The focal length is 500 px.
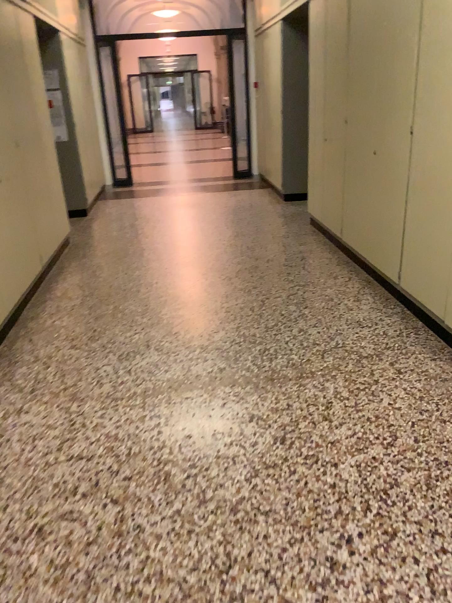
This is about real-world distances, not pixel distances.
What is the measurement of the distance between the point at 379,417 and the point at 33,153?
10.6 ft

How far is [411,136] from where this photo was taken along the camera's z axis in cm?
304

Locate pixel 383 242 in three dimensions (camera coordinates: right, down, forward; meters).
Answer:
(1.14, -0.37, 3.59)

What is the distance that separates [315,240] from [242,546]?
11.8 ft

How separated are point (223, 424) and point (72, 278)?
2454mm

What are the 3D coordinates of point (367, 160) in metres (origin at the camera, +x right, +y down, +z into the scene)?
(1.07, -1.02, 3.78)

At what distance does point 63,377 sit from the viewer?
9.17 feet

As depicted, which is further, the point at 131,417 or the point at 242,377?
the point at 242,377

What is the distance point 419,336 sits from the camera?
299 cm

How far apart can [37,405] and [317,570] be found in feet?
5.25

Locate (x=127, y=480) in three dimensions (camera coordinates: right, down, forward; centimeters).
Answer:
(-39, 74, 201)

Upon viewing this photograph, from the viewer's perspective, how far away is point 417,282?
3.15m

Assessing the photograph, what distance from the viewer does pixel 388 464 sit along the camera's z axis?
6.60 ft

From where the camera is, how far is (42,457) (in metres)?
2.17

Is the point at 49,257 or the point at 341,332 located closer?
the point at 341,332

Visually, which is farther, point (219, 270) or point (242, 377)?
point (219, 270)

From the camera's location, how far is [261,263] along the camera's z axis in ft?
14.4

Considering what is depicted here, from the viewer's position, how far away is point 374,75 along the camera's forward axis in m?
3.53

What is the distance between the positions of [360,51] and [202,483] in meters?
3.33

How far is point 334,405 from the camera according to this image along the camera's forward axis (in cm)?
243

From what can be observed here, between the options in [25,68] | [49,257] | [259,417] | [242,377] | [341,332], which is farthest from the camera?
[49,257]

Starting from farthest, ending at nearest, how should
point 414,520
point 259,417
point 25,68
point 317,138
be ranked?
point 317,138, point 25,68, point 259,417, point 414,520

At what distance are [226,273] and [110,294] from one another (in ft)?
3.19
